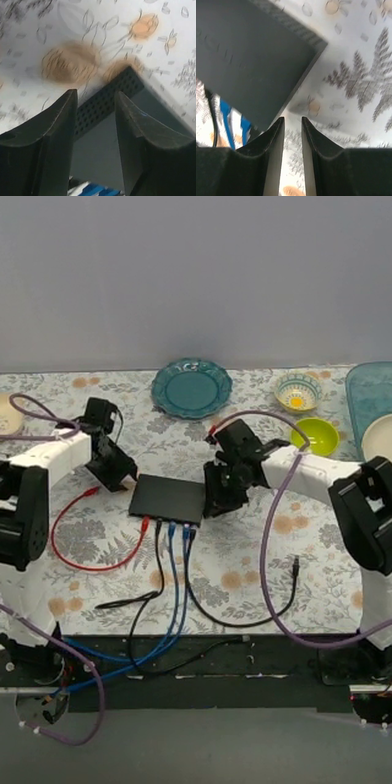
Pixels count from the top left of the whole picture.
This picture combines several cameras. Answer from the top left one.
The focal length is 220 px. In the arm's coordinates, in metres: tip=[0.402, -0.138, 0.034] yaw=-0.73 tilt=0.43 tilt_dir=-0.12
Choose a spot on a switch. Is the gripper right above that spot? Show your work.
Switch: pixel (153, 107)
Where the gripper would land: (86, 80)
Offset right in the image ≈ 0.043 m
Offset up in the image ≈ -0.018 m
Image right, in the arm's axes = (cos(yaw), sin(yaw)) = (cos(-0.73), sin(-0.73)) = (0.745, -0.667)
Image up, in the arm's axes = (-sin(yaw), cos(yaw)) = (0.667, 0.745)
Move = offset right * image right + offset up * image up = 0.043 * (0.745, -0.667) + (-0.018) * (0.667, 0.745) = (0.020, -0.042) m
New position = tip + move = (0.402, -0.138) + (0.020, -0.042) = (0.422, -0.180) m
Length of the move = sqrt(0.020^2 + (-0.042)^2) = 0.047 m
Lined up (within 0.02 m)? 0.047 >= 0.02, so no
